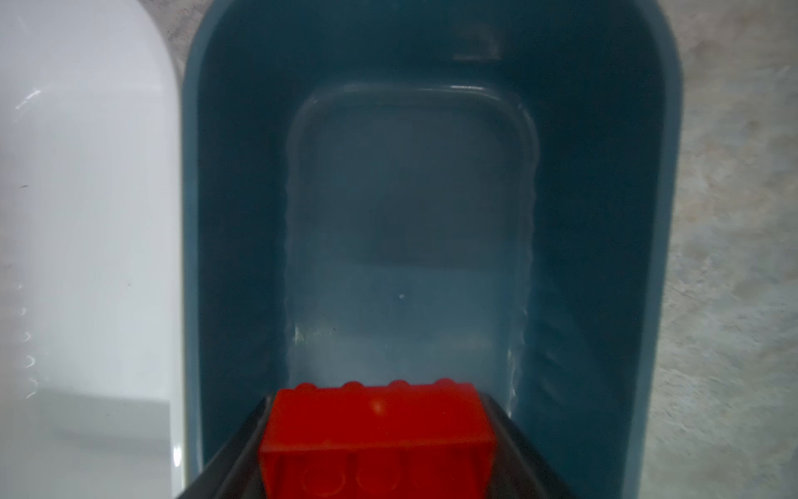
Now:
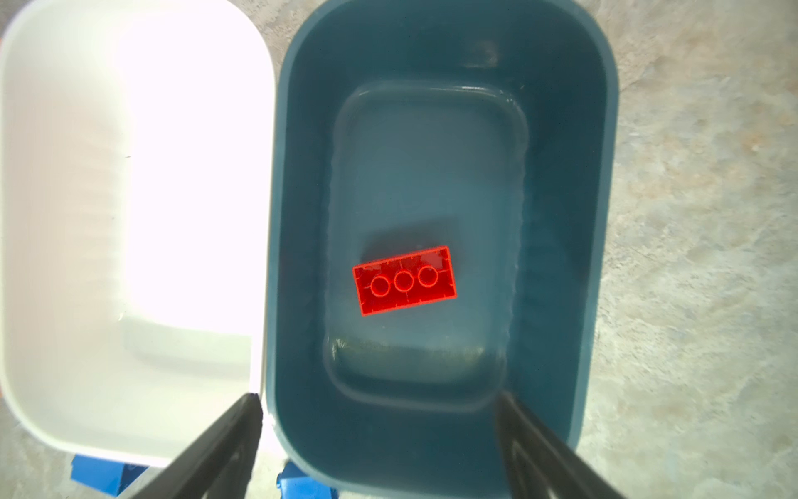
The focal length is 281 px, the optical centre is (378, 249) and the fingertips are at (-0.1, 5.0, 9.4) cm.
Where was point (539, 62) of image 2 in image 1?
[558, 55]
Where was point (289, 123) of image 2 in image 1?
[203, 152]
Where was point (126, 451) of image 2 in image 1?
out of view
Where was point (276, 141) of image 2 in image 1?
[184, 184]
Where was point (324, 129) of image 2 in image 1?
[273, 147]
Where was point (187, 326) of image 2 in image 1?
[117, 396]
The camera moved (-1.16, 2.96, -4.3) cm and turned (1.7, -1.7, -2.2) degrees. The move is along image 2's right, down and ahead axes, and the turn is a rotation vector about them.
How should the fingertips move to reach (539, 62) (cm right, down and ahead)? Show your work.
In image 1: (558, 55)
Lens distortion: small
Without the rotation = (558, 55) rotated by (-1.7, 1.7, 2.2) degrees = (574, 71)
Shift in x = 574 - 539 = 35 px
Pixels from centre = 574 - 378 = 196 px
Depth = (focal length * move right - pixels from centre * move ahead) / shift = (281 * (-1.16) - 196 * (-4.3)) / 35 = (-325.96 - (-842.8)) / 35 = 516.84 / 35 = 14.8 cm
Right of the camera ~ 8.6 cm
Down from the camera ~ -9.2 cm
Offset = (right, down, depth) - fingertips = (8.6, -9.2, 14.8) - (-0.1, 5.0, 9.4) = (8.7, -14.2, 5.4) cm
Between the fingers? no
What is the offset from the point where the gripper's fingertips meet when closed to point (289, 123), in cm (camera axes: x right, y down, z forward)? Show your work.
In image 1: (203, 152)
Lens distortion: small
Without the rotation = (203, 152) rotated by (-1.7, 1.7, 2.2) degrees = (220, 157)
Shift in x = 220 - 289 = -69 px
Pixels from centre = 220 - 378 = -158 px
Depth = (focal length * move right - pixels from centre * move ahead) / shift = (281 * (-1.16) - (-158) * (-4.3)) / (-69) = (-325.96 - 679.4) / (-69) = -1005.36 / (-69) = 14.6 cm
Right of the camera ~ -4.6 cm
Down from the camera ~ -6.1 cm
Offset = (right, down, depth) - fingertips = (-4.6, -6.1, 14.6) - (-0.1, 5.0, 9.4) = (-4.5, -11.1, 5.2) cm
Between the fingers? no
